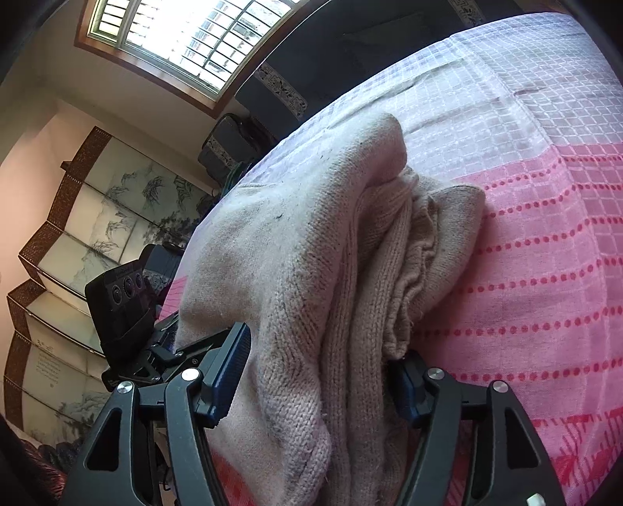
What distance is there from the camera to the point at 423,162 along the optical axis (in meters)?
0.153

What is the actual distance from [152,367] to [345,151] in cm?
19.0

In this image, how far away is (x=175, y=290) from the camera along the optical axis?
67.5cm

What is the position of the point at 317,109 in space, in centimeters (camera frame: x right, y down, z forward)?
(3.3, -79.8, 105.3)

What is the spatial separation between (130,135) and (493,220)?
2517 mm

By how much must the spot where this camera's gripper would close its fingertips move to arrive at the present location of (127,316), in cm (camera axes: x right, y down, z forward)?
(-16.8, 1.1, 4.0)

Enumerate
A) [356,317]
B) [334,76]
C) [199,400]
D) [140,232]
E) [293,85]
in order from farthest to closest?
[140,232]
[293,85]
[334,76]
[356,317]
[199,400]

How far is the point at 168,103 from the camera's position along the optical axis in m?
1.299

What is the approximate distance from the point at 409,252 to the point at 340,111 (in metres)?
0.317

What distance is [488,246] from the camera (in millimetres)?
96

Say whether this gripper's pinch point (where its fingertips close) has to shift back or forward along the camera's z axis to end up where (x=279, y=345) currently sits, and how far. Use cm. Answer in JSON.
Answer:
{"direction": "back", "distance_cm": 4.8}

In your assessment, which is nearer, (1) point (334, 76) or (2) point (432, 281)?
(2) point (432, 281)

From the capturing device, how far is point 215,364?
0.083 meters

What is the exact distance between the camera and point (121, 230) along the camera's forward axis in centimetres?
161.3

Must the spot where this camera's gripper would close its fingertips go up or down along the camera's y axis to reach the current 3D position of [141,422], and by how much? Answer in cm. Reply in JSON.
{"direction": "down", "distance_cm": 1.8}

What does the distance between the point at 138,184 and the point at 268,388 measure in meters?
2.301

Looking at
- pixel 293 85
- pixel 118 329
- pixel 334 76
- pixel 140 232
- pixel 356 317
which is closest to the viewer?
pixel 356 317

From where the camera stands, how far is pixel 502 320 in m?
0.078

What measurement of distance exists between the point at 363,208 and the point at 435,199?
4.2cm

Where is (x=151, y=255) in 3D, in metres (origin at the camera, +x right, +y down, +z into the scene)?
(-1.194, -0.073, 1.514)

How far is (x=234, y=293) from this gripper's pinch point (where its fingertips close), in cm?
5.3

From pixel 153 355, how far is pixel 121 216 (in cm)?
215.8

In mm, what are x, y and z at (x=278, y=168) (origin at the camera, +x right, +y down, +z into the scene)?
(-56, -168, 392)

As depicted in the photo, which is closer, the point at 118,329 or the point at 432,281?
the point at 432,281

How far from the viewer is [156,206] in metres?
1.780

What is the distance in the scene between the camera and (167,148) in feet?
5.712
